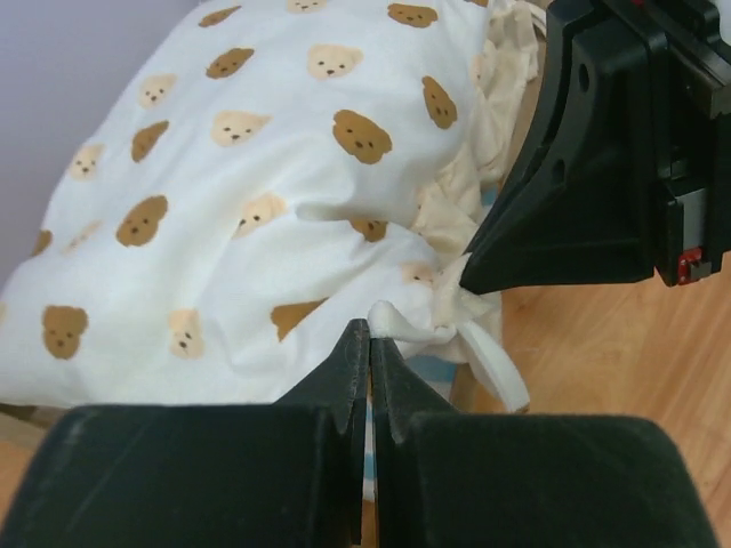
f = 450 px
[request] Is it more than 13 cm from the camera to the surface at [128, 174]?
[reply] Yes
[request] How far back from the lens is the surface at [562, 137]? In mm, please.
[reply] Maybe 145 mm.
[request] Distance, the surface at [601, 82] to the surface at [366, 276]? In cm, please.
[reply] Approximately 15 cm.
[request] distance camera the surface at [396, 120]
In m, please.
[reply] That's 0.28 m.
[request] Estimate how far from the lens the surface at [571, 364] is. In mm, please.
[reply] Its depth is about 395 mm.
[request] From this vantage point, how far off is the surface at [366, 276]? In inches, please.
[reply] Roughly 10 in from the viewpoint.
